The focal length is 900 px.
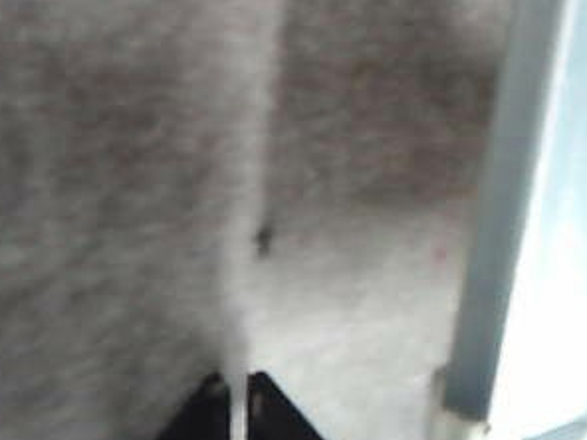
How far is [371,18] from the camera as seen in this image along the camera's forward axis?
13.3cm

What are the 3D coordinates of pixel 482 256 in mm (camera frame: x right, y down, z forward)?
(20, 4, 99)

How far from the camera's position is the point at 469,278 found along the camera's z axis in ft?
0.330

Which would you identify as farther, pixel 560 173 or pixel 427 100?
pixel 427 100

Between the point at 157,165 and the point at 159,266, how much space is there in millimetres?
14

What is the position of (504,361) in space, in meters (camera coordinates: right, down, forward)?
(0.022, 0.015, 0.098)

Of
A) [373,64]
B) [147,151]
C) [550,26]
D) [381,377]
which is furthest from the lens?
[381,377]

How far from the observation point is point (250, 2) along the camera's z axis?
0.382ft

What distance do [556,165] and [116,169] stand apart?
0.166 feet

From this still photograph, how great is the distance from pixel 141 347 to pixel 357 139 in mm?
46

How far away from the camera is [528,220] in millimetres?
95

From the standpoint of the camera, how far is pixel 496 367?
9.7cm

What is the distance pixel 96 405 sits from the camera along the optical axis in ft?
0.379

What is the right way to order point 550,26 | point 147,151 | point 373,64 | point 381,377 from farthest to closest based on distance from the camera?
point 381,377, point 373,64, point 147,151, point 550,26

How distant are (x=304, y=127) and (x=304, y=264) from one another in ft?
0.070

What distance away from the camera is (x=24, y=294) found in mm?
104

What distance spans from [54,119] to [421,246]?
75mm

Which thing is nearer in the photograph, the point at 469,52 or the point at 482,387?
the point at 482,387

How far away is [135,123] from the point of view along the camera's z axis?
0.359ft

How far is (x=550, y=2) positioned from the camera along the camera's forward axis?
91 millimetres

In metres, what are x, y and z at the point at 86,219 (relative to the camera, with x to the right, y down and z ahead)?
(-0.025, 0.000, 0.108)

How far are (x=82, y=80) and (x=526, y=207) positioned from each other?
0.051 metres
